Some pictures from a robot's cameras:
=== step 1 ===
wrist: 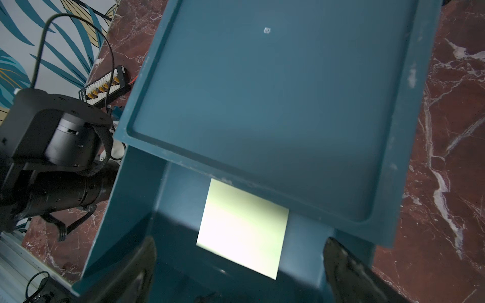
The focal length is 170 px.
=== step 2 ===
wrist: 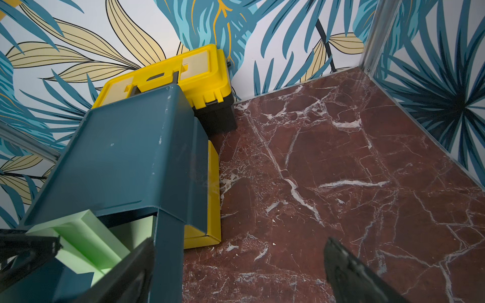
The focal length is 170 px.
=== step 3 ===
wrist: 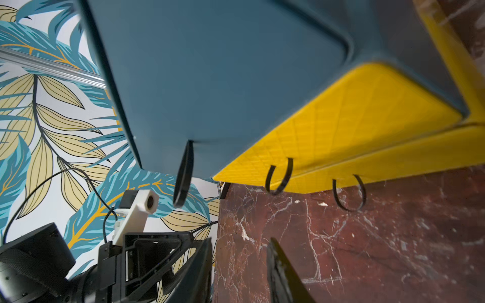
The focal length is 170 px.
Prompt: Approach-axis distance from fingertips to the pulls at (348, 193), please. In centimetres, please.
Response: 9.7 centimetres.

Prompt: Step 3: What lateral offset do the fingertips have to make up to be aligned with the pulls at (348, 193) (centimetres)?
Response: 12.9 centimetres right.

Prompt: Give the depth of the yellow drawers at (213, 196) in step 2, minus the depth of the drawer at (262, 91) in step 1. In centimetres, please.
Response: 23.8 centimetres.

